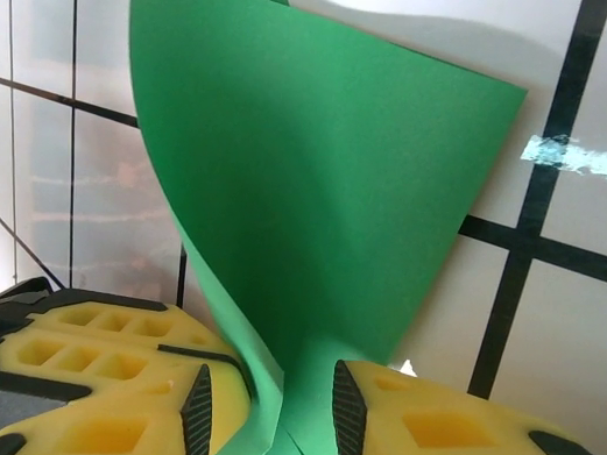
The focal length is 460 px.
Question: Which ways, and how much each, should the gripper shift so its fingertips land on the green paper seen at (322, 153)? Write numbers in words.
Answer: eleven millimetres to the right, thirty-eight millimetres up and thirty-three millimetres forward

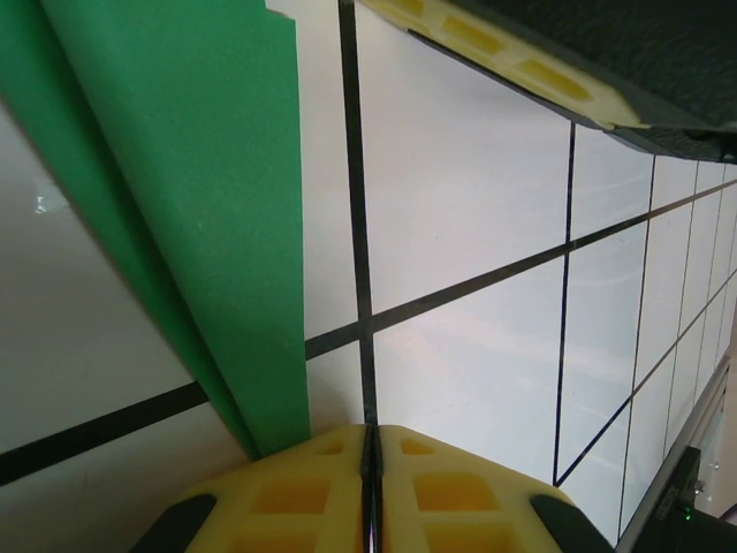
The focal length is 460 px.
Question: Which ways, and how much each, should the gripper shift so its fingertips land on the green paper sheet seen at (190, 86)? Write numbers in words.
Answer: twenty-five millimetres to the left, sixty-eight millimetres up and two millimetres back

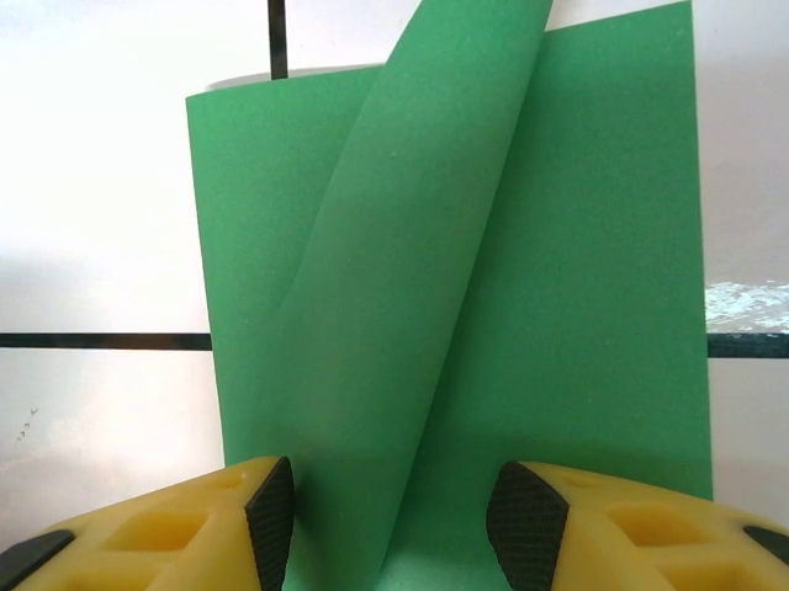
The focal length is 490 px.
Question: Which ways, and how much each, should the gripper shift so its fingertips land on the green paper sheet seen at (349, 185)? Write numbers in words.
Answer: ten millimetres to the left, fifty-three millimetres up and fifteen millimetres forward

